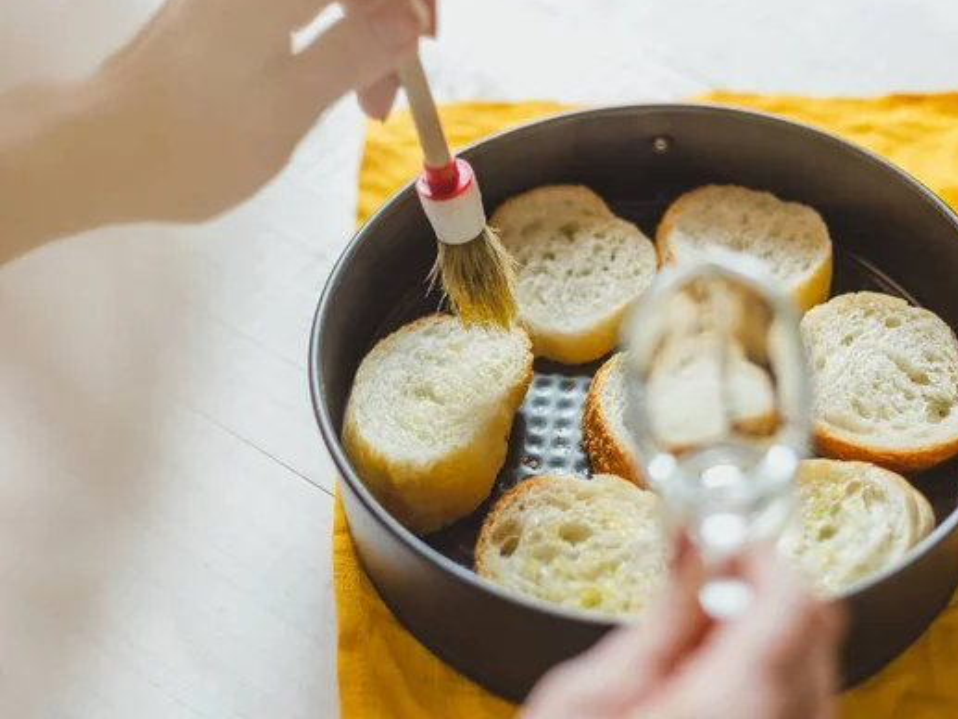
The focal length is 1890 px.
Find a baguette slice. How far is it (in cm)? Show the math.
Pixel: (436, 417)
Edges: (393, 516), (475, 328)
Size in pixels = sqrt((475 - 393)^2 + (516 - 328)^2) = 205 px
Real size ≈ 6.8 cm
Distance from the camera = focal length * real size / size in pixels = 1890 * 6.8 / 205 = 62.7 cm
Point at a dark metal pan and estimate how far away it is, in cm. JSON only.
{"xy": [549, 416], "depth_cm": 66.4}
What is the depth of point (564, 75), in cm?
80.9
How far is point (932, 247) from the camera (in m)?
0.67
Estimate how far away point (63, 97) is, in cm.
56.1
